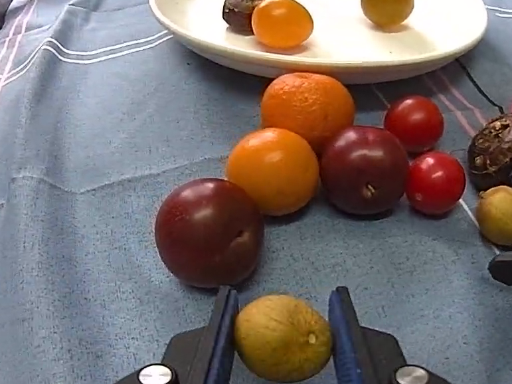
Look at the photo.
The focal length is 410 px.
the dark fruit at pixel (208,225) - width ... 40 mm
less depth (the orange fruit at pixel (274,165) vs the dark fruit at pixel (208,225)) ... the dark fruit
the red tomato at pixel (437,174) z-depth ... 166 mm
